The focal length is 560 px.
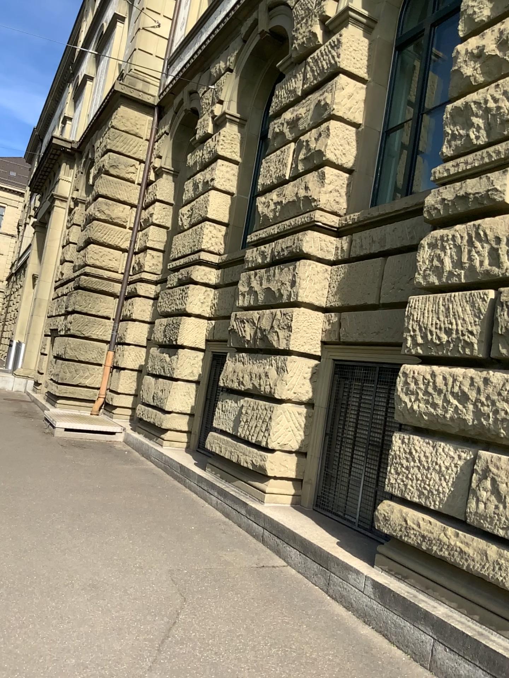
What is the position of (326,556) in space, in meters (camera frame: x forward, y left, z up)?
(4.39, -0.56, -1.75)

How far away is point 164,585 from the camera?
12.5 feet

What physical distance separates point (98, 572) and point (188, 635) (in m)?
0.94

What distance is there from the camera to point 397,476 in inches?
158

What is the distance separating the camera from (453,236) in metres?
3.92

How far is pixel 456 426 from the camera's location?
12.0ft

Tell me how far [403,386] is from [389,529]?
1.00 m

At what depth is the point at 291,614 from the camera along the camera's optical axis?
3.72 metres

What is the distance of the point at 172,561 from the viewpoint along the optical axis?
422 cm

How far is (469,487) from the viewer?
11.3ft

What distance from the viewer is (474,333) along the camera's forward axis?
363 cm

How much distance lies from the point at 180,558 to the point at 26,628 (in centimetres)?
139

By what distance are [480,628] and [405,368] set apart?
1.67 meters

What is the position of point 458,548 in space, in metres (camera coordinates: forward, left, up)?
(3.39, -1.23, -1.30)

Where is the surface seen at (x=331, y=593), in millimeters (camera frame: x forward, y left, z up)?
(4023, -555, -1867)

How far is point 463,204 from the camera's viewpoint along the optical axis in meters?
4.00
